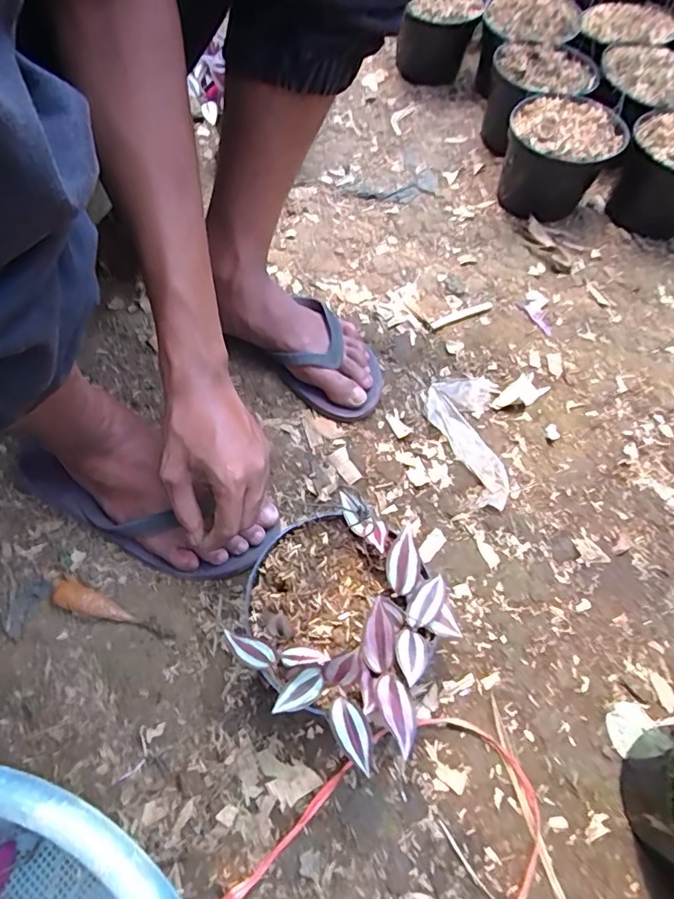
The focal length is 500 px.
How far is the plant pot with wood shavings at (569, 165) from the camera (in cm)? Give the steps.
Edges: (507, 142), (628, 142)
Actual span ≈ 17.2 cm
Span in pixels = 628 - 507 = 121 px
Distance from the camera = focal length · actual span / span in pixels = 500 · 17.2 / 121 = 71.1 cm
